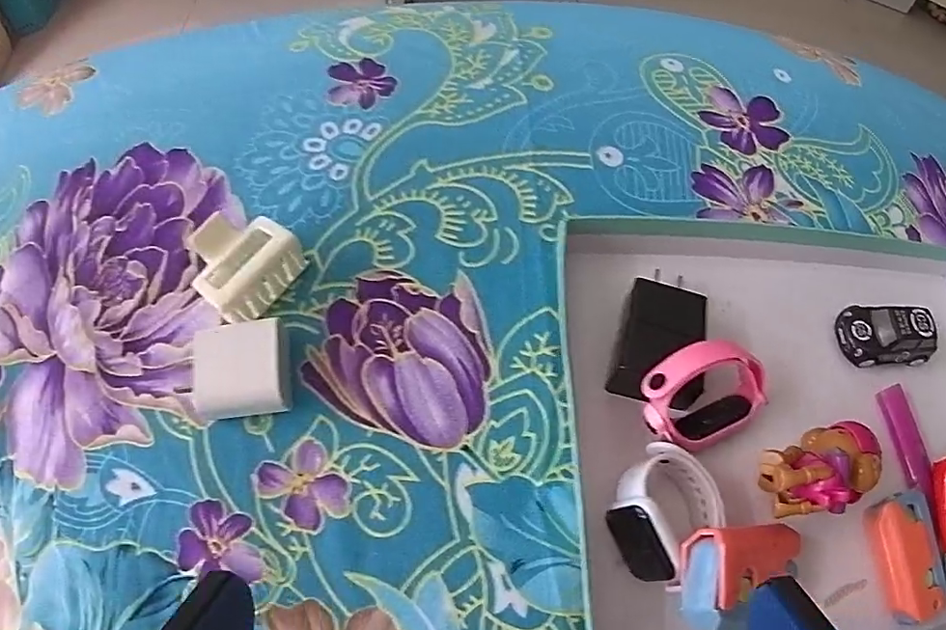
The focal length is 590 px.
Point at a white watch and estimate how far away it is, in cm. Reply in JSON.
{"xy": [648, 538], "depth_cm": 23.2}
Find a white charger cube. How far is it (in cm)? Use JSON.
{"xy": [240, 372], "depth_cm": 24.6}
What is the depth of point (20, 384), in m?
0.26
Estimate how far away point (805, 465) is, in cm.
22.7
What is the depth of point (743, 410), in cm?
26.4
